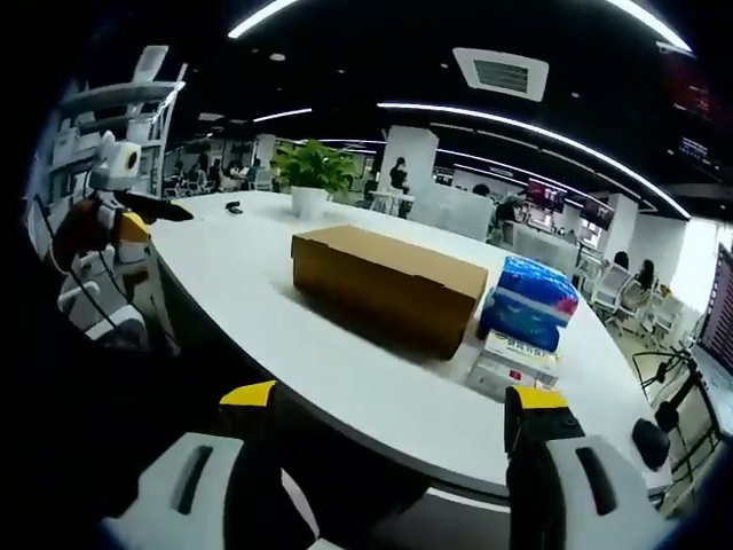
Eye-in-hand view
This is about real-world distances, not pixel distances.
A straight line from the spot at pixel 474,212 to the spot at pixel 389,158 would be 14 ft long.
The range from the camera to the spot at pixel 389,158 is 16 ft.
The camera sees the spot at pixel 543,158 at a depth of 12 ft.
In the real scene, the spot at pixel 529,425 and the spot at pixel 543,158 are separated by 18 ft, point to point.
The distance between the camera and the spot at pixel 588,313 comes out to 2 ft.
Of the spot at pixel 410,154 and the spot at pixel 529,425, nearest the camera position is the spot at pixel 529,425.
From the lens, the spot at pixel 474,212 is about 4 ft away.
